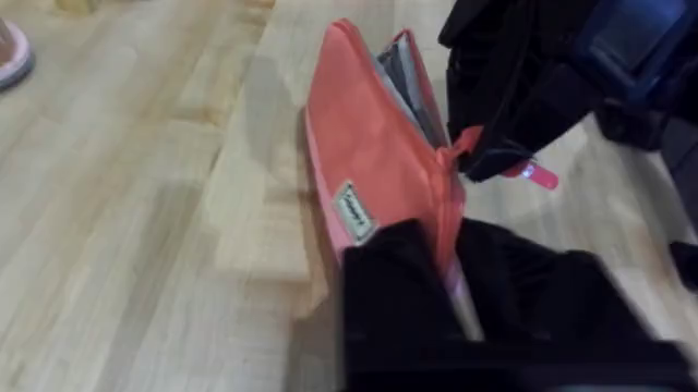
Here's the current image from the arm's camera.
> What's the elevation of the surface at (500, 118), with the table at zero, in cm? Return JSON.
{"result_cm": 16.6}
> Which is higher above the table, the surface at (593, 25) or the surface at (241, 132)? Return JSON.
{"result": "surface at (593, 25)"}
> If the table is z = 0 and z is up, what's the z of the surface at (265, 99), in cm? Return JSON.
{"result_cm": 0.0}
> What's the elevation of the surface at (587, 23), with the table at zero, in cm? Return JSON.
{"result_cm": 20.7}
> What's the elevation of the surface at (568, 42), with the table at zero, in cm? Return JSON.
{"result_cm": 20.0}
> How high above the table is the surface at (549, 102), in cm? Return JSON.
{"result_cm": 18.1}
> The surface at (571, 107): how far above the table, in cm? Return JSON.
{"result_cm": 18.1}
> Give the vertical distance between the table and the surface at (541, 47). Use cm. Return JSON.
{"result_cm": 19.2}
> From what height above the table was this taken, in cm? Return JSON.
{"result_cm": 25.9}
